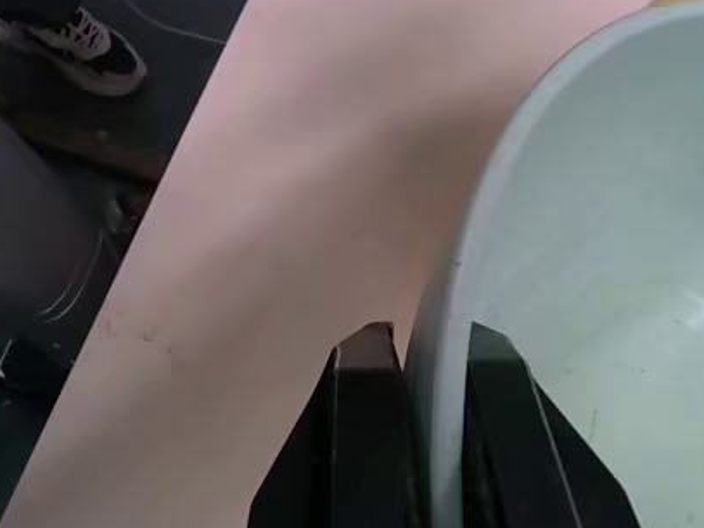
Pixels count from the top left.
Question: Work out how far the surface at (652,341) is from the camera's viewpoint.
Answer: Approximately 5.3 in

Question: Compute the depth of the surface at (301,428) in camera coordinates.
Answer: Approximately 2.8 in

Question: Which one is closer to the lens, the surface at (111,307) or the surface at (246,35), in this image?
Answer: The surface at (111,307)

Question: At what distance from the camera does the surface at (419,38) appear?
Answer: Approximately 11.8 in

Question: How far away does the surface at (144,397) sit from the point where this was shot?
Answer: Approximately 8.7 in

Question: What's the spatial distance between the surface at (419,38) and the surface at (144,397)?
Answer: Approximately 7.4 in

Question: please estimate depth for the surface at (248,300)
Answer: Approximately 9.4 in

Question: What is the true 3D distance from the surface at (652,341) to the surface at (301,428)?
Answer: Approximately 3.6 in

